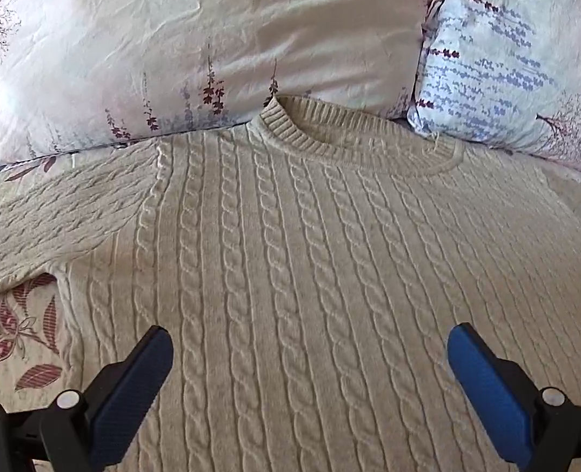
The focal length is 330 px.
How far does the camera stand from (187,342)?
16.6 cm

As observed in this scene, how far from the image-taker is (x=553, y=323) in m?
0.17

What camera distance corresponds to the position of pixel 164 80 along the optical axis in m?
0.25

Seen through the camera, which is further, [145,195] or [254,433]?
[145,195]

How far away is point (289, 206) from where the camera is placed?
246 mm

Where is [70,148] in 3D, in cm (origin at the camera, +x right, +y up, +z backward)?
(-23.6, 9.2, -28.9)

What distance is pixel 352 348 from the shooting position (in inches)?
6.59

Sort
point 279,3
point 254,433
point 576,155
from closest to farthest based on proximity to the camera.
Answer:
point 254,433 → point 279,3 → point 576,155

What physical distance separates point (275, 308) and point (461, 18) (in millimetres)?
354

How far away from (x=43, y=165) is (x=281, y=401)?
1.124ft

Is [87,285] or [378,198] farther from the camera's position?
[378,198]

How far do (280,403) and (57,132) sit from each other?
319mm

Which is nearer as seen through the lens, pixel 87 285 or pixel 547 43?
pixel 87 285

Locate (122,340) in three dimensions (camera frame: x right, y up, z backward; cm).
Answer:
(-9.3, -5.7, -16.0)

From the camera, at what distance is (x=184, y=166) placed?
0.26 m

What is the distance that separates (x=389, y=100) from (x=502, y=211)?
0.541 feet

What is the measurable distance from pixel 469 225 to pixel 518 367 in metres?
0.20

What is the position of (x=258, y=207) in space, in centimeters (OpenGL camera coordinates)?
(-2.4, 2.1, -24.4)

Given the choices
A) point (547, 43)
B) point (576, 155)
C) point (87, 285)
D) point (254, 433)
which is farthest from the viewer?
point (576, 155)

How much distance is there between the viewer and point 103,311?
0.17m

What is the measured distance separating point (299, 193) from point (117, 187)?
153 millimetres

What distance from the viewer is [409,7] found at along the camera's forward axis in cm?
27.4

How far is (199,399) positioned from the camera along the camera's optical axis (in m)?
0.14
